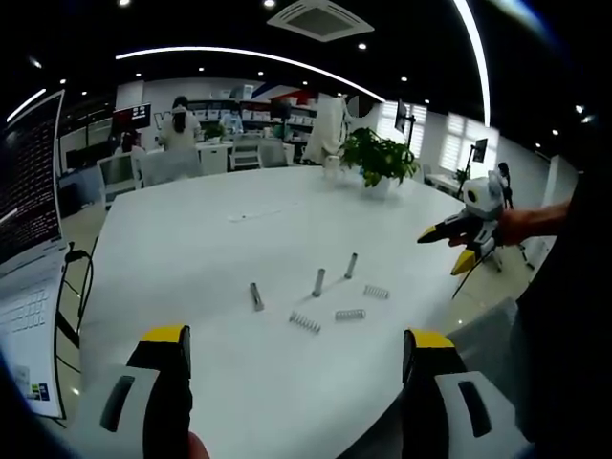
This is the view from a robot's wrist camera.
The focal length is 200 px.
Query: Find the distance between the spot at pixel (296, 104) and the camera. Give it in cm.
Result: Approximately 526.0 cm.
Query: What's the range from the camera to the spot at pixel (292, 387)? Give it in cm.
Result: Approximately 21.1 cm.
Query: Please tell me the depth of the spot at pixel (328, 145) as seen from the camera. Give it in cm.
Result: Approximately 147.9 cm.
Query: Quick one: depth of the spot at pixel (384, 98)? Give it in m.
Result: Approximately 4.766 m.
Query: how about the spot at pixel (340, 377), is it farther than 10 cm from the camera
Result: Yes.
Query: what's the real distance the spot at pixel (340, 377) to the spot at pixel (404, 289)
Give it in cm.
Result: Approximately 25.4 cm.
